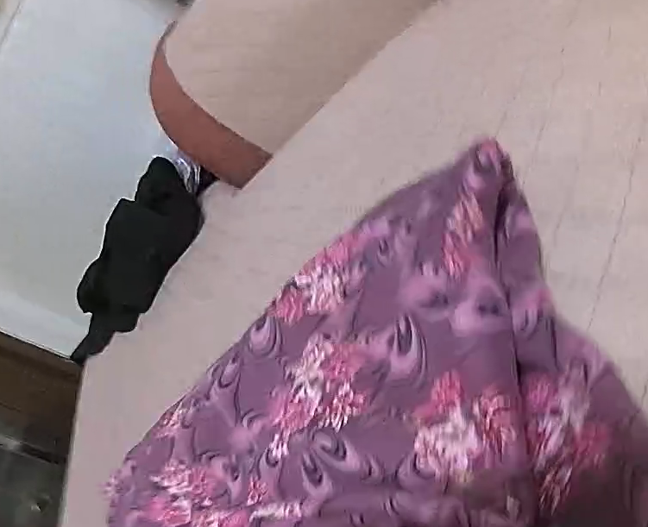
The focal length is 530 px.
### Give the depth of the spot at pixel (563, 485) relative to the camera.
The spot at pixel (563, 485) sits about 16.1 cm away.

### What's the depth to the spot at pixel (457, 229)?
It's roughly 25.7 cm from the lens.

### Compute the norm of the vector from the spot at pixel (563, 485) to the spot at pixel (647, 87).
Around 20.4 cm.

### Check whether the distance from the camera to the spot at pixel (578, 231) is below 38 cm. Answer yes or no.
Yes.

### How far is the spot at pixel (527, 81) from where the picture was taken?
31.4 cm or so.

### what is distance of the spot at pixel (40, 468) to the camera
I'd estimate 113.0 cm.

